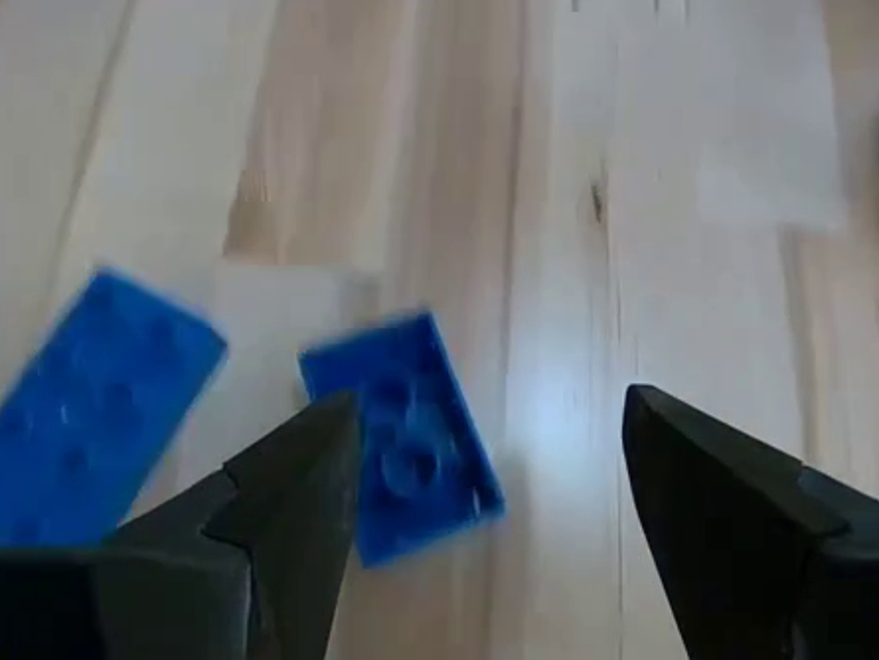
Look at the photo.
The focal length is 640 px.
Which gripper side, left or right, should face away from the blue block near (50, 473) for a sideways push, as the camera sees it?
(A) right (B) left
(A) right

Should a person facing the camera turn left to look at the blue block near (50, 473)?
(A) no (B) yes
(A) no

